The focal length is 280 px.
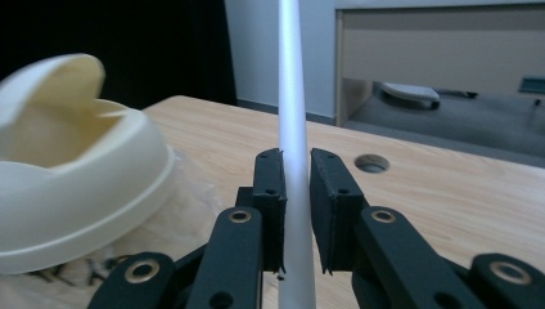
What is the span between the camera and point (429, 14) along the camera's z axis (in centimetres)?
119.1

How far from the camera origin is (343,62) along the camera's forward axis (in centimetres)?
151.3

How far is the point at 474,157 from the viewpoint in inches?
15.37

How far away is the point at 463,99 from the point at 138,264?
2.278 m

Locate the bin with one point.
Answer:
[71, 160]

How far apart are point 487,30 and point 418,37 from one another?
250 mm

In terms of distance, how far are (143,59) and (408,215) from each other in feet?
4.560

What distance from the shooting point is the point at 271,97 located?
1.886 m

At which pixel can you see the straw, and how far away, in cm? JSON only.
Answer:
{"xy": [292, 110], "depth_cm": 12.7}

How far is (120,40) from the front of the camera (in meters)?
1.224

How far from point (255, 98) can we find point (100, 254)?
6.155ft

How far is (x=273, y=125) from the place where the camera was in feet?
1.776

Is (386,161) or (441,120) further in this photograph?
(441,120)

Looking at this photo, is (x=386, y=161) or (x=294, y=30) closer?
(x=294, y=30)

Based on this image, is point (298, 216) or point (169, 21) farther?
point (169, 21)

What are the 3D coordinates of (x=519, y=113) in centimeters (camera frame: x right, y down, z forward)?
(147.9, -24.0, 165.4)

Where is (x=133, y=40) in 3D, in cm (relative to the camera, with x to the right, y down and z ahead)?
(-63.9, -52.2, 127.8)

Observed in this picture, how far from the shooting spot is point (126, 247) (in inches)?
6.59

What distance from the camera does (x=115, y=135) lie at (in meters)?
0.177
